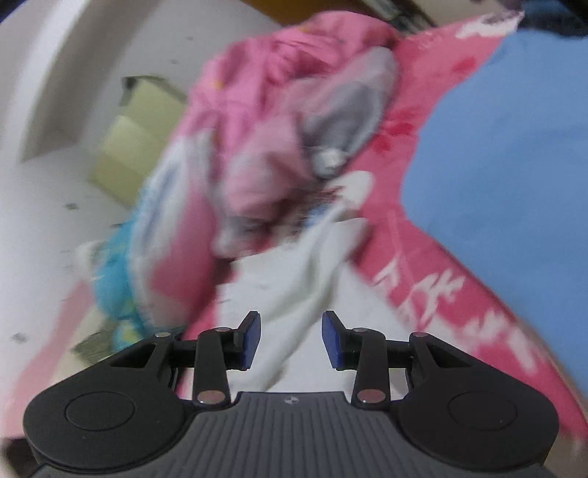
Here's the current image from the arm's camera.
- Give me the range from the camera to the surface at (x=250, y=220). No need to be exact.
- 19 in
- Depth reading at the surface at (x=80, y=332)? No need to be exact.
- 42 in
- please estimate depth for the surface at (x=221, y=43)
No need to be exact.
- 70 in
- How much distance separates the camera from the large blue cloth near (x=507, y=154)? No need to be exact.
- 4 in
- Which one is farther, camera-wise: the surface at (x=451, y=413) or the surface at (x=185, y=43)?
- the surface at (x=185, y=43)
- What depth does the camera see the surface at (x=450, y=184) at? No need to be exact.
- 6 in
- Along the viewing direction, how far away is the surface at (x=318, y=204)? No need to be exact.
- 18 in
